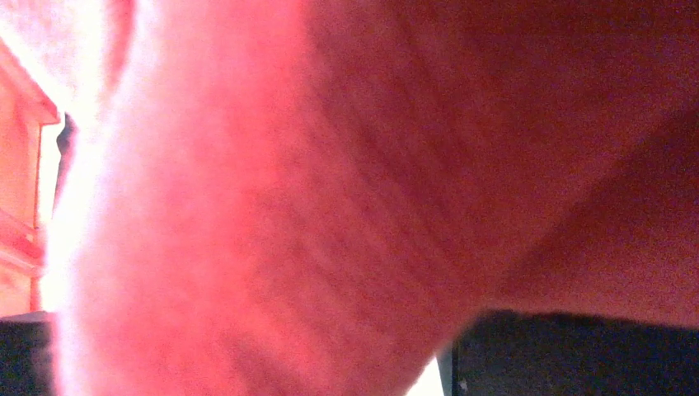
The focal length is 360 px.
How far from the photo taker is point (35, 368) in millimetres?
52

